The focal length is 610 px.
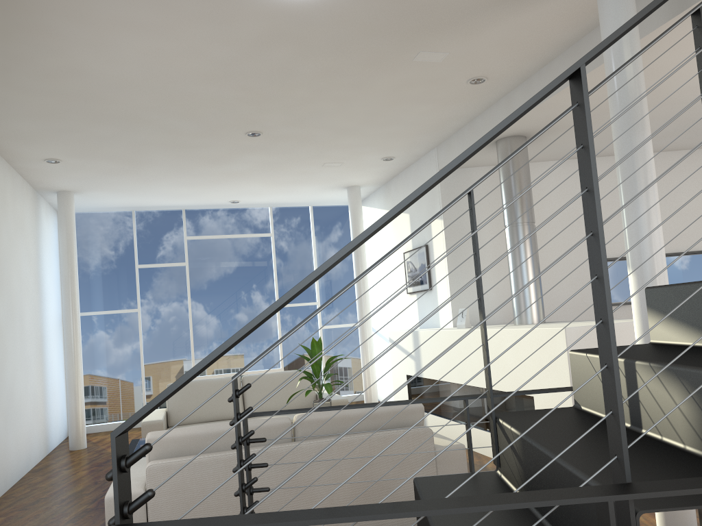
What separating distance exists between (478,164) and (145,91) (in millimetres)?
2783

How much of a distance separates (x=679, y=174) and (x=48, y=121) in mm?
4935

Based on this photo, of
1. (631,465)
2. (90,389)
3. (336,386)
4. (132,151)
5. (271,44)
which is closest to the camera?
(631,465)

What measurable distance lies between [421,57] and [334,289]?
4309 mm

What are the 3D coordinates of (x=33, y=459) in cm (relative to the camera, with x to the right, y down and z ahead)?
(-258, 147, 494)

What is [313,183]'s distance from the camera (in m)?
6.25

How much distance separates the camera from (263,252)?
23.7 ft

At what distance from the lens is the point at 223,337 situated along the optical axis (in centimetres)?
702

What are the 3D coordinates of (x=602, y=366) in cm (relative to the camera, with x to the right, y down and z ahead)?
(38, 13, 92)

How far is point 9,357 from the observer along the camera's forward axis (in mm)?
4438

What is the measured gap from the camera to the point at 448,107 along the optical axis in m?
4.25

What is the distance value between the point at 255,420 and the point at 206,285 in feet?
14.8

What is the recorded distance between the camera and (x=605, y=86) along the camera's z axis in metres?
3.52

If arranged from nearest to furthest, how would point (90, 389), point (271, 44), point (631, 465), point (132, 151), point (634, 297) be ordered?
point (631, 465) < point (634, 297) < point (271, 44) < point (132, 151) < point (90, 389)

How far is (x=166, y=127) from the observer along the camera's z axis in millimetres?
4192

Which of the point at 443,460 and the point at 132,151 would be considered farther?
the point at 132,151

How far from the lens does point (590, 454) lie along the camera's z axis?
1211 millimetres

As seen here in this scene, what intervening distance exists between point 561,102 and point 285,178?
292 centimetres

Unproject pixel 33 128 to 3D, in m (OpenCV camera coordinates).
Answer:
(-2.10, -0.99, 4.01)

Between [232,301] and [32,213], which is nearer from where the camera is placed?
[32,213]

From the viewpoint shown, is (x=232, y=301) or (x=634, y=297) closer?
(x=634, y=297)

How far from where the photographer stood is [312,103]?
3.98 metres

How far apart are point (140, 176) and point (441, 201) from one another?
2670 millimetres
